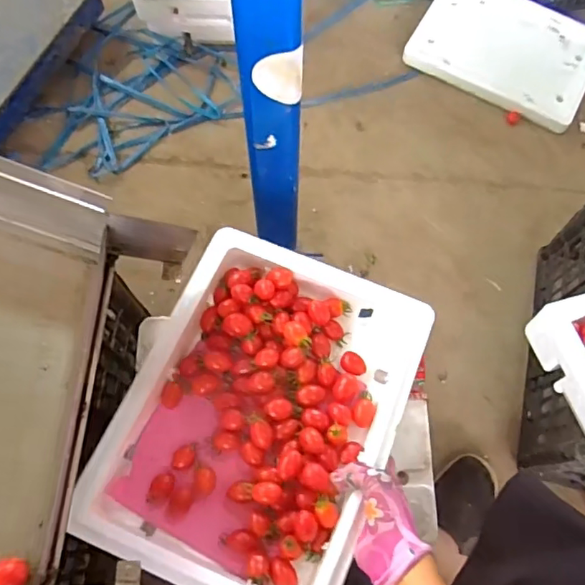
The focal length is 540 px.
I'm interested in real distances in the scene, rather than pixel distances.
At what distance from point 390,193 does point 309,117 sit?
0.203 meters

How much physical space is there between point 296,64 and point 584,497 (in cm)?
71.7

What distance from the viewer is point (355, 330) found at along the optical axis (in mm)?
622

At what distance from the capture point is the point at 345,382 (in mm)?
582

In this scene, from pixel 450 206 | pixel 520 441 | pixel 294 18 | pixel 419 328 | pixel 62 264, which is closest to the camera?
pixel 294 18

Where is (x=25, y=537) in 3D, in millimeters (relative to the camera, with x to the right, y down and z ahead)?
(-260, 239, 538)

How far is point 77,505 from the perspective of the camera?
50.3 centimetres

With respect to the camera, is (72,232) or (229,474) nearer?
(72,232)

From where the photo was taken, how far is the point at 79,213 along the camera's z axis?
1.612 ft

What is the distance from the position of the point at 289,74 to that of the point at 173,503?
427 mm

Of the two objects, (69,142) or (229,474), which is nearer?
(229,474)

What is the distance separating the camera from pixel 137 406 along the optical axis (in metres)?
0.553

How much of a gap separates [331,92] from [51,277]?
2.213 feet

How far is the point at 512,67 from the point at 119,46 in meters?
0.770

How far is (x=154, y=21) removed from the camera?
103.8cm

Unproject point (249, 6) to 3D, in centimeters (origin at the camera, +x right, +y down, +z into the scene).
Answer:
(-3.4, -23.2, 44.6)

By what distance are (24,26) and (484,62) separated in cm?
85.0

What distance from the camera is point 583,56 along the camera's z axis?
105.3cm

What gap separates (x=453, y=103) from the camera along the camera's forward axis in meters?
1.041

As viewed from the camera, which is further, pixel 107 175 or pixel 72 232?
pixel 107 175

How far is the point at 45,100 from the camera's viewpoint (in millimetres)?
1008

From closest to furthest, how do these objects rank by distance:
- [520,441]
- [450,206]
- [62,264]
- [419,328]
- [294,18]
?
[294,18], [62,264], [419,328], [520,441], [450,206]

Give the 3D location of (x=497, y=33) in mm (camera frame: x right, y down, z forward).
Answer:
(417, -524, 1087)
